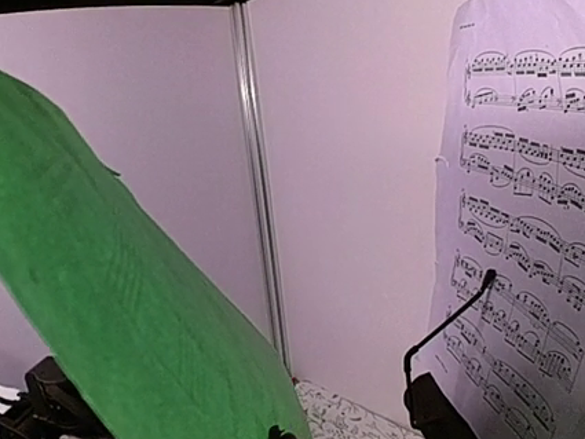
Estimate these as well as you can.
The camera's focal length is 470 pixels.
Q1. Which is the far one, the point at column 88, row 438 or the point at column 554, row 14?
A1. point at column 88, row 438

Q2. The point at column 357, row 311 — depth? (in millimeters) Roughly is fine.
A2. 968

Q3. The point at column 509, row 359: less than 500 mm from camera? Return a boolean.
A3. True

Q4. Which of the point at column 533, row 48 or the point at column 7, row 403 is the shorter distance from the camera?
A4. point at column 533, row 48

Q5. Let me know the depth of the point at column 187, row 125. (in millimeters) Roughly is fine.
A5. 968

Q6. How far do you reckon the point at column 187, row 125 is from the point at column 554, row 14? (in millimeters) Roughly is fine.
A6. 859

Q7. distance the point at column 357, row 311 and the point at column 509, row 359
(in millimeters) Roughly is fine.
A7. 714

